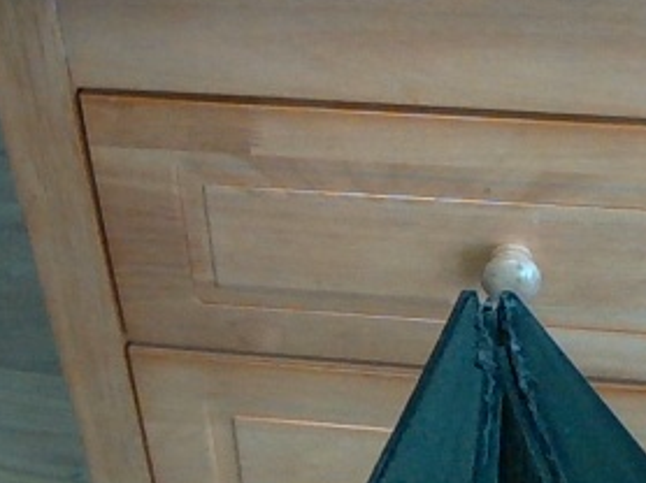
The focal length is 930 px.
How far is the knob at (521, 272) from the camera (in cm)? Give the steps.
True size ≈ 2.4 cm
Opposite edges: (485, 268), (543, 275)
Size in the image = √((543 − 485)² + (275 − 268)²) = 58 px
Distance from the camera = focal length × true size ÷ size in the image = 930 × 2.4 ÷ 58 = 38.5 cm
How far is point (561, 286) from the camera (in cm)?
40.8
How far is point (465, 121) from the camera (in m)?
0.367
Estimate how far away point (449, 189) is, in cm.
38.6
